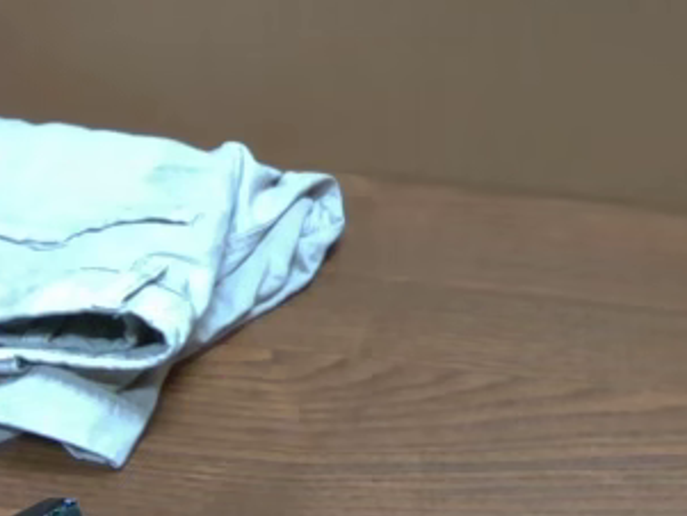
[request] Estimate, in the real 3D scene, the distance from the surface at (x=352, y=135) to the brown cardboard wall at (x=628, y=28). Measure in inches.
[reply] About 9 in.
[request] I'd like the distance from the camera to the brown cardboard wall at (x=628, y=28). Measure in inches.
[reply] I'd estimate 21 in.
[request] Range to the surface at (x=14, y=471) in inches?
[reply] The depth is 13 in.
